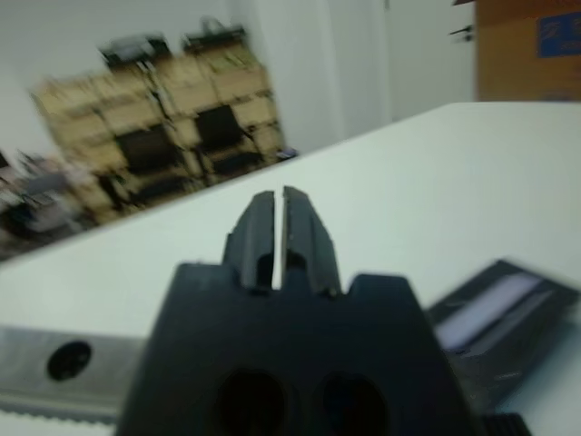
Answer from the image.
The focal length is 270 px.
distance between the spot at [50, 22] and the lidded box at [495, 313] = 13.0 feet
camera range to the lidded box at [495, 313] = 0.5 feet
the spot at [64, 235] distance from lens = 8.1 feet
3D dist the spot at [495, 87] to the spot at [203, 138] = 6.9 feet
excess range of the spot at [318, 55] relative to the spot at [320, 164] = 6.6 feet
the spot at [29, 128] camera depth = 9.2 feet
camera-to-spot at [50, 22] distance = 8.5 feet
